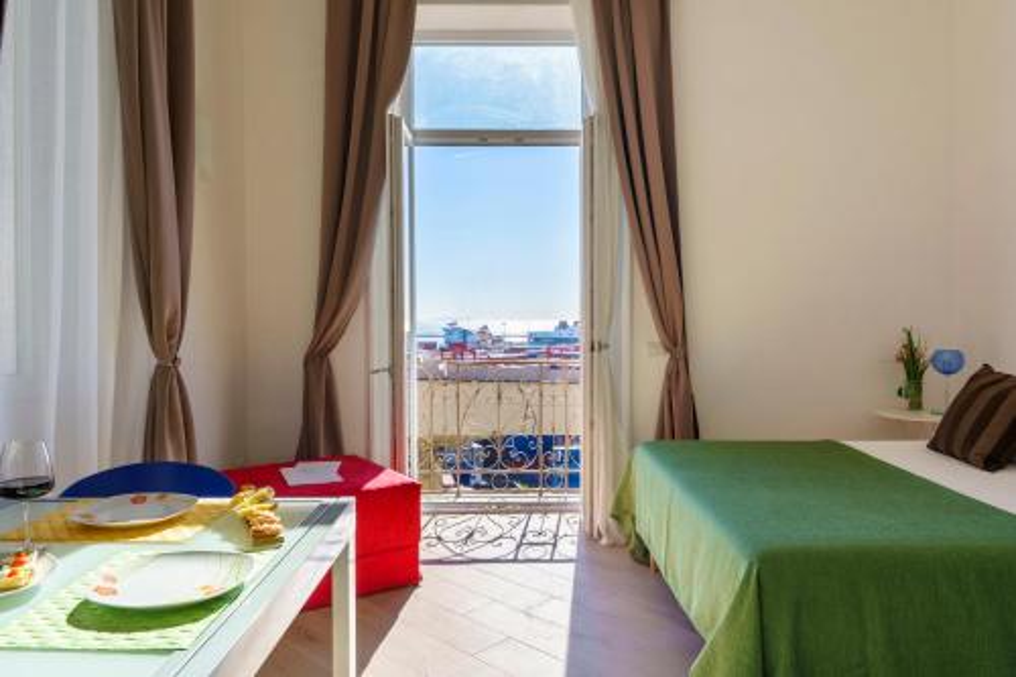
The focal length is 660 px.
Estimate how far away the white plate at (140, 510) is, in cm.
141.6
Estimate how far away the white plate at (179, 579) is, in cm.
106.0
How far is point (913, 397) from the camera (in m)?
3.334
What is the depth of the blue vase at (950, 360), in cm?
314.3
